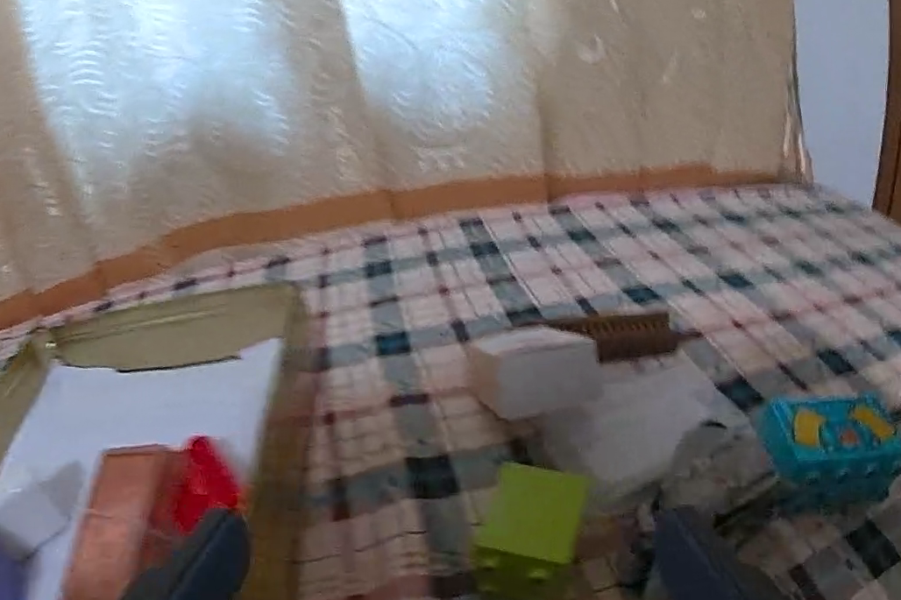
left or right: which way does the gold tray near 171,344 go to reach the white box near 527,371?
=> right
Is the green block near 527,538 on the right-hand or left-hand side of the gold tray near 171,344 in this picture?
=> right
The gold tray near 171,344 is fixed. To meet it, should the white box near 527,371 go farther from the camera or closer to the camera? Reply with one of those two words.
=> farther
